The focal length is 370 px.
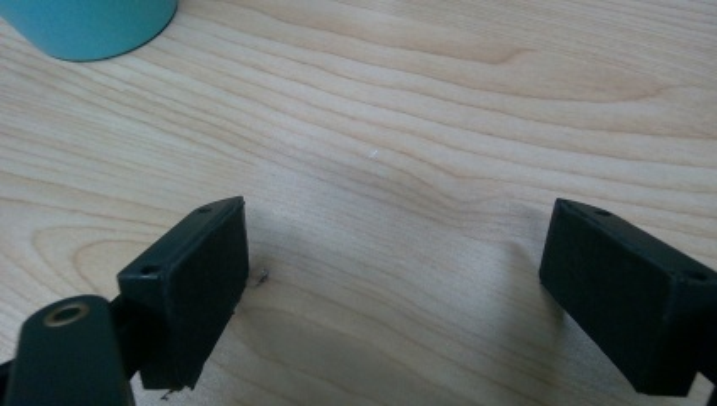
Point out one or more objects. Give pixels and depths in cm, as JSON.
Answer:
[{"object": "teal cup", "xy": [90, 26], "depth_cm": 12.9}]

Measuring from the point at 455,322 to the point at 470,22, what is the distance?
0.12 meters

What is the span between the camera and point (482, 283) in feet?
0.33

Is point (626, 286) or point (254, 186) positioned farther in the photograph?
point (254, 186)

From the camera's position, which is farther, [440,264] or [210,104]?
[210,104]

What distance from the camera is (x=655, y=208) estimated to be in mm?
110

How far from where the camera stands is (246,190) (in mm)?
114

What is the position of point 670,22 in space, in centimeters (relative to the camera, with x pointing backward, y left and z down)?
(-14.9, -12.7, -7.3)

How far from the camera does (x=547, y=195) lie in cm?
11.3

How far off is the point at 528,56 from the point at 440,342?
0.369ft

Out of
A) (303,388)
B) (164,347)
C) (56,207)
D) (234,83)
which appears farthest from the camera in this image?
(234,83)

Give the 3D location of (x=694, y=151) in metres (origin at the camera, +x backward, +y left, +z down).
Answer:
(-0.120, -0.110, -0.017)

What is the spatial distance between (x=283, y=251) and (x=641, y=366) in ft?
0.27

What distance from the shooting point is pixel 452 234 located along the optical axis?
10.7cm

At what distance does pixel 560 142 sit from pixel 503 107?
0.02 metres

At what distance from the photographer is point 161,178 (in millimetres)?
116

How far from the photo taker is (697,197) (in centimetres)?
11.2

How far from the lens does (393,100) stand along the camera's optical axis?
13.1cm
